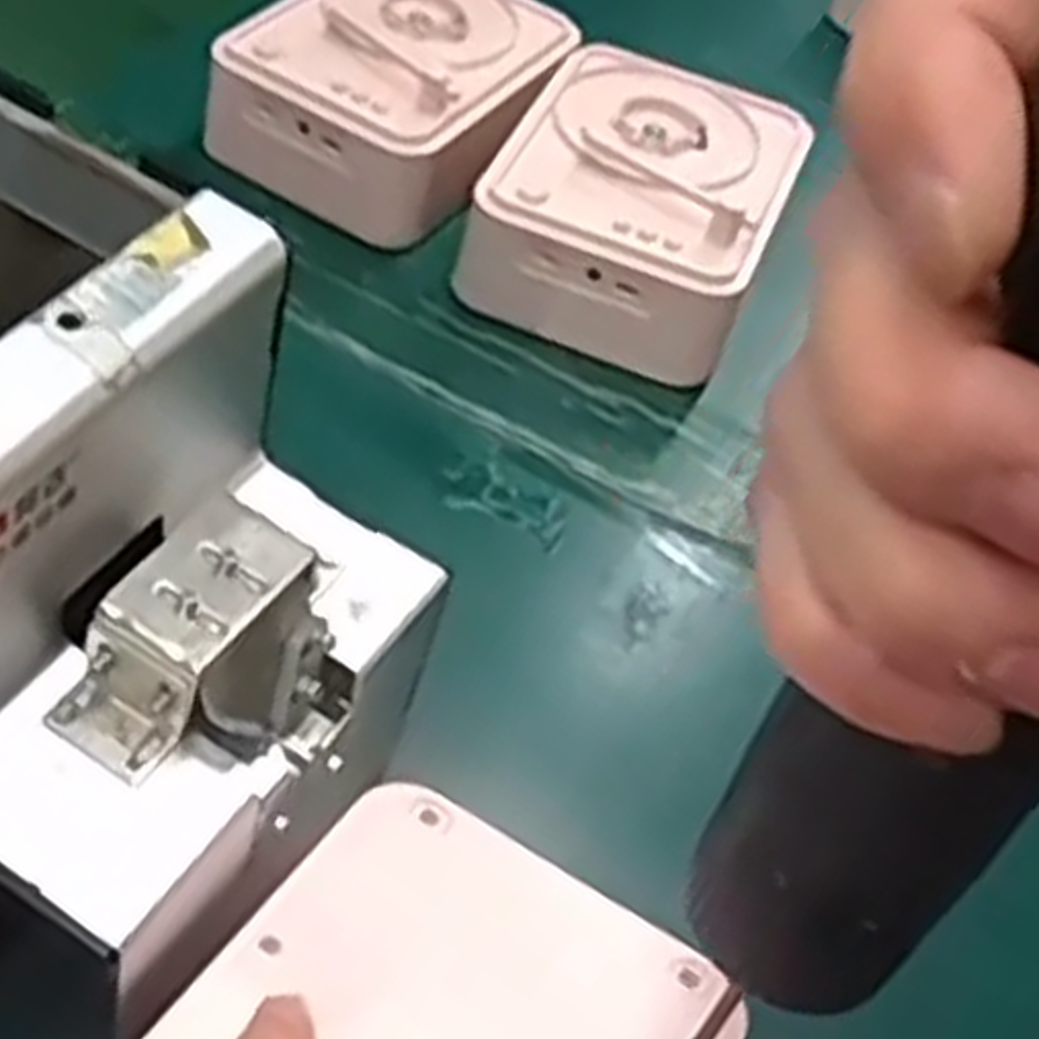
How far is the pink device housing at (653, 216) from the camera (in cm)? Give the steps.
Edge pixels: (681, 68), (567, 350)
Real span ≈ 11.0 cm
Apparent span = √((681 - 567)² + (350 - 68)²) = 304 px
Focal length ≈ 1550 px
Distance from the camera = focal length · real span / apparent span = 1550 · 11.0 / 304 = 56.1 cm
